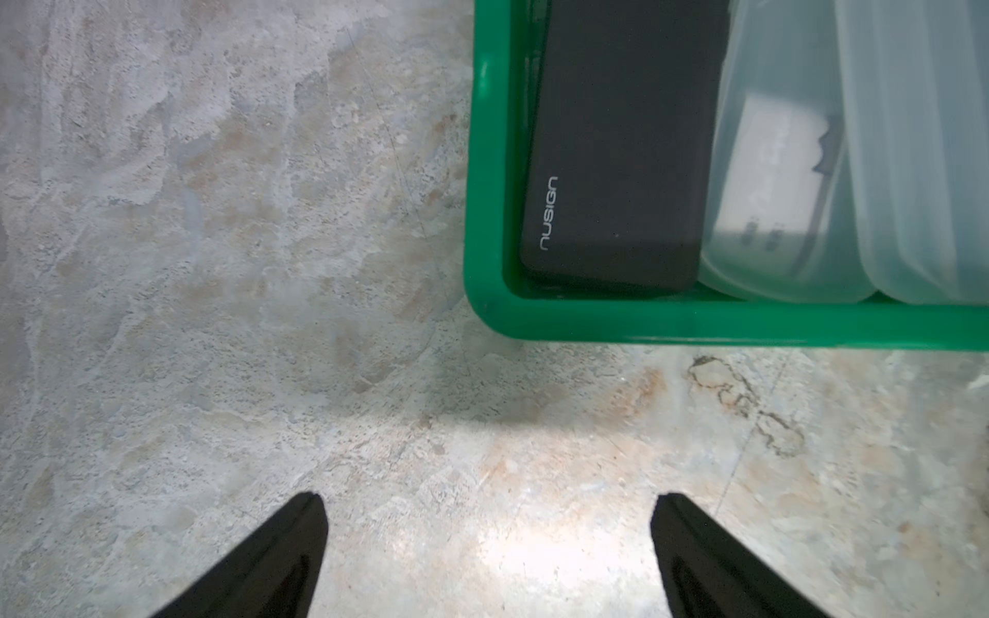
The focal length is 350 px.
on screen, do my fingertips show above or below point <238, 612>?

above

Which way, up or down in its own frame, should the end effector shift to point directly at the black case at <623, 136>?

up

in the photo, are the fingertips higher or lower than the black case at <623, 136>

lower

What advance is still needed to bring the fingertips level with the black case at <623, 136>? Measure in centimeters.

9.1cm

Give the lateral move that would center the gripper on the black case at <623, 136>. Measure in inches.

2.1in right

